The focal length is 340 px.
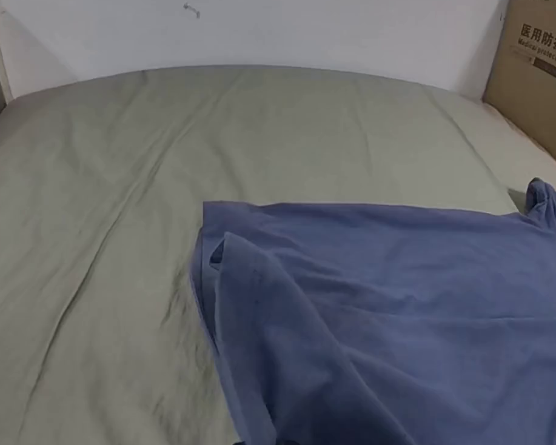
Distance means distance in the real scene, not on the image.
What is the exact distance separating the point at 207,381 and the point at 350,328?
107 millimetres

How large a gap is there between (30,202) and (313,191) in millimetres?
347

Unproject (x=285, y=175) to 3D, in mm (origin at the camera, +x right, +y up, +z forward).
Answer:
(10, 57, 416)

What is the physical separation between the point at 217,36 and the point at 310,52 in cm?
25.9

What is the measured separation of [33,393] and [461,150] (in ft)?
2.249

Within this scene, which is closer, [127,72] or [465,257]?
[465,257]

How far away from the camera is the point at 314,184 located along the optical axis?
0.406 m

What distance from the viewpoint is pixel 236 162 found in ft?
1.435

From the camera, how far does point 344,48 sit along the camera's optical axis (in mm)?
939

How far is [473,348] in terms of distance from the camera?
0.230 meters

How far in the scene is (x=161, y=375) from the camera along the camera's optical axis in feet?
0.659

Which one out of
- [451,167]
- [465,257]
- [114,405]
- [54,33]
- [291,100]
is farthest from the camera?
[54,33]

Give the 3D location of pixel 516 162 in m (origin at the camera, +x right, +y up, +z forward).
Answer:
(0.470, 0.145, 0.589)

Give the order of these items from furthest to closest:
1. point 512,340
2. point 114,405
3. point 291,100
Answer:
point 291,100, point 512,340, point 114,405

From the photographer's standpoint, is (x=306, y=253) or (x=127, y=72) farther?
(x=127, y=72)

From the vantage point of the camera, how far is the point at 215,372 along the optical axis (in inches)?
8.14

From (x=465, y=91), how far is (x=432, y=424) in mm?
1165

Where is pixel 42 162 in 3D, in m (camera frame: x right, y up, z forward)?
(-0.354, 0.111, 0.449)

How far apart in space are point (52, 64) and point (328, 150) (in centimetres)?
89.8

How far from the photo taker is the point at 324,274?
272 mm

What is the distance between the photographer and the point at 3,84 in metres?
0.792

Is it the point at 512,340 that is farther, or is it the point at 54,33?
the point at 54,33

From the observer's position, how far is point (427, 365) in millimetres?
216
